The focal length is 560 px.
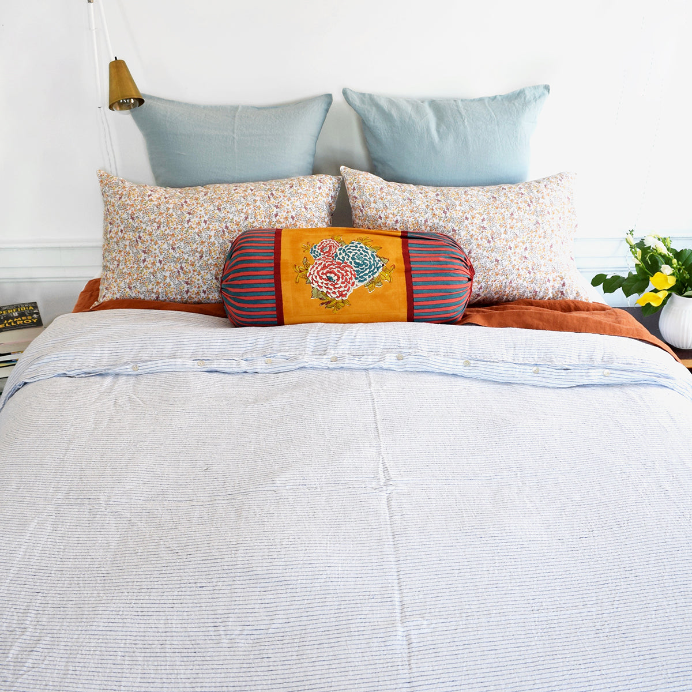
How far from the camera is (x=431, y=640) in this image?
0.69 metres

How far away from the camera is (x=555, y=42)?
6.34 ft

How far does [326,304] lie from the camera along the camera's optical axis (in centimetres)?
141

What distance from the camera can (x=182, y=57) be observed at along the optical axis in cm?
191

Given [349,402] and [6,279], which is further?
[6,279]

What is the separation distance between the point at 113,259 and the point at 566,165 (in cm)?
165

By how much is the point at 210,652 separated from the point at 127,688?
98 millimetres

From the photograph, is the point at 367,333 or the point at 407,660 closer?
the point at 407,660

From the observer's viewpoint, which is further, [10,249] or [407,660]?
[10,249]

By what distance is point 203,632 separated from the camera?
0.70 meters

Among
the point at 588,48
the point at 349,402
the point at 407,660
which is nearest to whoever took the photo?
the point at 407,660

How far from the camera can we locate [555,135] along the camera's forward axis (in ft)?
6.80

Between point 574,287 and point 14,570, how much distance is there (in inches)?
59.5

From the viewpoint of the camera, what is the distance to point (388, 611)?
0.71m

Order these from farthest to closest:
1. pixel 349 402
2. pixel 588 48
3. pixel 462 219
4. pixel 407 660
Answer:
1. pixel 588 48
2. pixel 462 219
3. pixel 349 402
4. pixel 407 660

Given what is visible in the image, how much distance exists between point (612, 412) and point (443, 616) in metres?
0.58

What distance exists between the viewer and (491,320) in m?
1.46

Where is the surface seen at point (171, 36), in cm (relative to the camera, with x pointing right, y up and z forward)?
(-59, 105, 189)

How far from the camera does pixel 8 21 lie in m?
1.86

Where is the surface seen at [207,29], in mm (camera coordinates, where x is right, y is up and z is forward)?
(-466, 1063, 1877)

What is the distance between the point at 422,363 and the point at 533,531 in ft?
1.51

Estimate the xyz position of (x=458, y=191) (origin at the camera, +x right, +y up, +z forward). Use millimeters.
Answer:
(332, 458, 1651)

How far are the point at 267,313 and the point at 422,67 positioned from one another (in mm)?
1127
